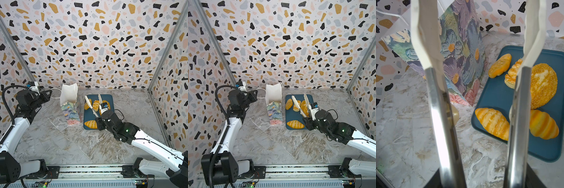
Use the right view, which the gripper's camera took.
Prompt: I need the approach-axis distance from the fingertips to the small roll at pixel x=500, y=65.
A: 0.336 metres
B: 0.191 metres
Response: A

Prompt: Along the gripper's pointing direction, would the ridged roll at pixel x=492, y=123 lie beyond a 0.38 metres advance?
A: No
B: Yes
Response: A

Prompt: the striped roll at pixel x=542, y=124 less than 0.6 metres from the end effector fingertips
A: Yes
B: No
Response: A

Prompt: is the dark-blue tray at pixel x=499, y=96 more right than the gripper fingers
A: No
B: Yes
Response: B

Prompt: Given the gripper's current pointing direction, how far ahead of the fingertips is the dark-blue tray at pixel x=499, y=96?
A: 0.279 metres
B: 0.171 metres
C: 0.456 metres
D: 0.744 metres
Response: A

